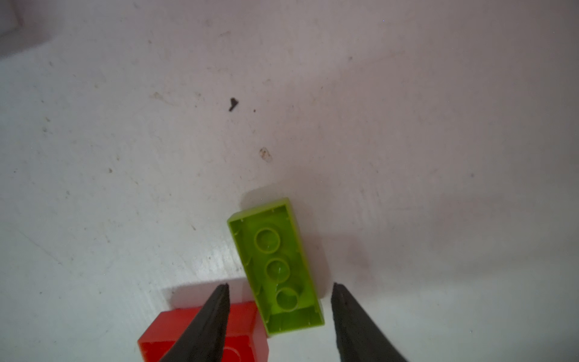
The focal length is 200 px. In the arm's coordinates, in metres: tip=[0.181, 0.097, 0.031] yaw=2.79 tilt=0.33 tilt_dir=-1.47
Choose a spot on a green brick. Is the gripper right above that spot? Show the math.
Green brick: at (277, 266)
Going straight down, the gripper lands at: (279, 280)
Gap right in the picture ≈ -0.001 m
Gap up in the picture ≈ 0.007 m
Picture right, in the arm's axes = (cos(yaw), sin(yaw)) = (cos(2.79), sin(2.79)) = (-0.939, 0.344)
Picture up, in the arm's axes = (-sin(yaw), cos(yaw)) = (-0.344, -0.939)
Move = gap right × picture right + gap up × picture up = -0.001 × (-0.939, 0.344) + 0.007 × (-0.344, -0.939) = (-0.001, -0.007) m
New position = tip + move = (0.181, 0.097) + (-0.001, -0.007) = (0.180, 0.090) m
Length of the move = √((-0.001)² + (-0.007)²) = 0.007 m
Lined up (within 0.02 m)? 0.007 < 0.02, so yes
